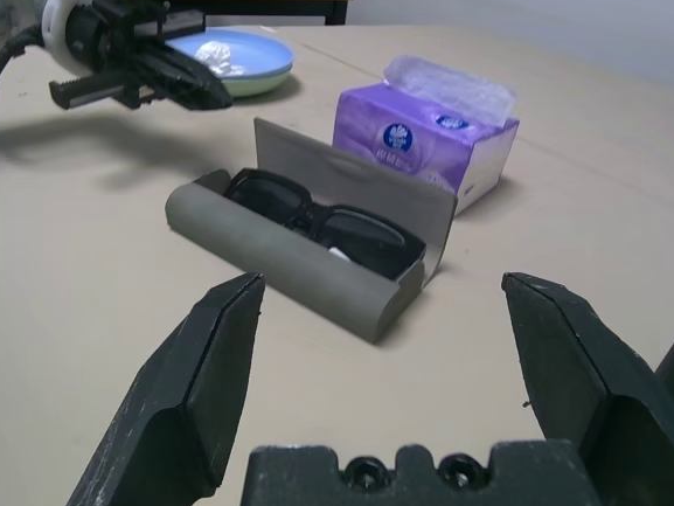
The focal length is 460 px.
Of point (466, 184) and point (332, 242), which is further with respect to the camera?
point (466, 184)

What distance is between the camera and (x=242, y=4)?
1264mm

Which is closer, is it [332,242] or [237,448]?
[237,448]

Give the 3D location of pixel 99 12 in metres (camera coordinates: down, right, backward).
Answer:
(-0.155, -0.153, -0.293)

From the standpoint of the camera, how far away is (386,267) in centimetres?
26.1

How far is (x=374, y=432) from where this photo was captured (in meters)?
0.191

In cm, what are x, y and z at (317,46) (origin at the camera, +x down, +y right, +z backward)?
(-35.1, -3.3, -77.7)

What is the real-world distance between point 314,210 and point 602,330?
0.693 ft

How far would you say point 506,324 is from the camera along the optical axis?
0.259 m

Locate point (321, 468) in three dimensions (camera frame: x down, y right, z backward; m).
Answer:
(0.029, -0.002, -0.061)

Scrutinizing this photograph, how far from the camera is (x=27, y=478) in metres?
0.156

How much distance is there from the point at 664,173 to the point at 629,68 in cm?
71.0

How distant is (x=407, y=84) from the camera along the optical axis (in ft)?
1.249

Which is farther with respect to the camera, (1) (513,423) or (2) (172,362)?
(1) (513,423)

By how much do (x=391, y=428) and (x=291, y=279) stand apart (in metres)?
0.093

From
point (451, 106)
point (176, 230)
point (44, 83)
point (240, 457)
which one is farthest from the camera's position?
point (44, 83)

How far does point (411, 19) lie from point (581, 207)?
1321mm

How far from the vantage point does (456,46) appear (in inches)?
37.64

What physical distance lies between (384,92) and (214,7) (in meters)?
1.064

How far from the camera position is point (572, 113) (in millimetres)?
642

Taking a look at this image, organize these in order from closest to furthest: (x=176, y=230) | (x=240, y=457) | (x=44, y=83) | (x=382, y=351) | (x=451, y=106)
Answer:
(x=240, y=457), (x=382, y=351), (x=176, y=230), (x=451, y=106), (x=44, y=83)

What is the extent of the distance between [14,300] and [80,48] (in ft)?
0.593

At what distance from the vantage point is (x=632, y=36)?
102.0 cm
